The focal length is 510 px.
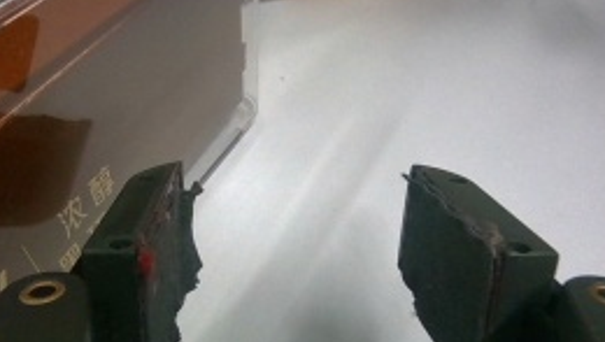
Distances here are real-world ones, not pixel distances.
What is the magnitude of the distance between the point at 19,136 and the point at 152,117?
36mm

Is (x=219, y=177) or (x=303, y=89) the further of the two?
(x=303, y=89)

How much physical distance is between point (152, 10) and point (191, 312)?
69 millimetres

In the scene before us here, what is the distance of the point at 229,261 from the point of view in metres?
0.127

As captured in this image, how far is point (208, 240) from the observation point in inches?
5.16

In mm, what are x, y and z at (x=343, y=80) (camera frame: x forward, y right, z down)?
(178, 13, -31)

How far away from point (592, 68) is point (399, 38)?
6.7cm

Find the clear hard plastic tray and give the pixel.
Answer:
(250, 94)

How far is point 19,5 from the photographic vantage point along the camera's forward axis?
0.206ft

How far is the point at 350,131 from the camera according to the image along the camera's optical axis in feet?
0.530

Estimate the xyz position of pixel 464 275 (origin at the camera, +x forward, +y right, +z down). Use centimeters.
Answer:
(7.8, 2.4, 1.6)

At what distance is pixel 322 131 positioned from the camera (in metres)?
0.161

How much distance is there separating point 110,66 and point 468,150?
110 millimetres

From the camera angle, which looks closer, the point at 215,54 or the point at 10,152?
the point at 10,152

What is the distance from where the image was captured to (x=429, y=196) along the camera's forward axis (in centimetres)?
8.7

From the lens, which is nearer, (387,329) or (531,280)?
(531,280)

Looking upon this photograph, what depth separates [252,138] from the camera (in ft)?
0.515

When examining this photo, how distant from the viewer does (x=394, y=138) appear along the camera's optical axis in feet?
0.528

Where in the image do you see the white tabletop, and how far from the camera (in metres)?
(513, 84), 0.182 metres
